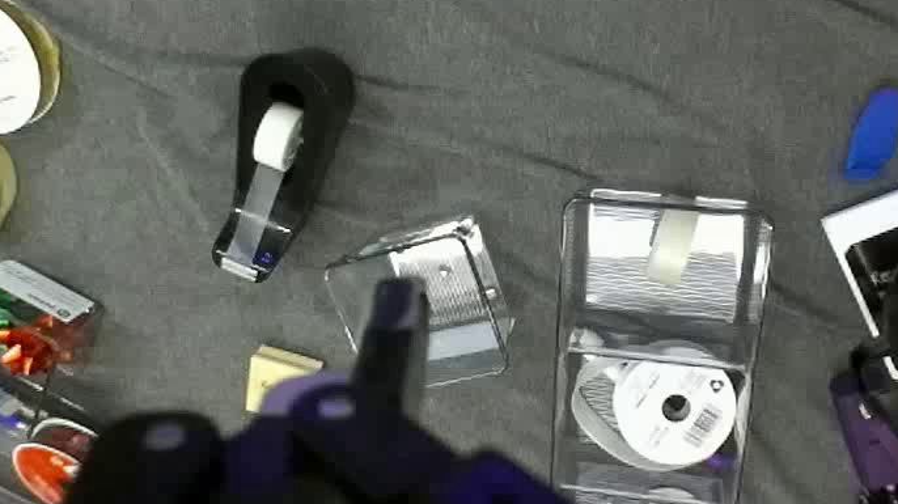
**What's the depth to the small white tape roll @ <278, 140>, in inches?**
24.4 inches or so.

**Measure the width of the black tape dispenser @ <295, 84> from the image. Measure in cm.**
Just about 6.0 centimeters.

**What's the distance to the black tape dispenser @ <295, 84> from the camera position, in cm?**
Around 60.6 centimeters.

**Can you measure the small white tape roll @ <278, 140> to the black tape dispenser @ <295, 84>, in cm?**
Best guess: 4.0 centimeters.

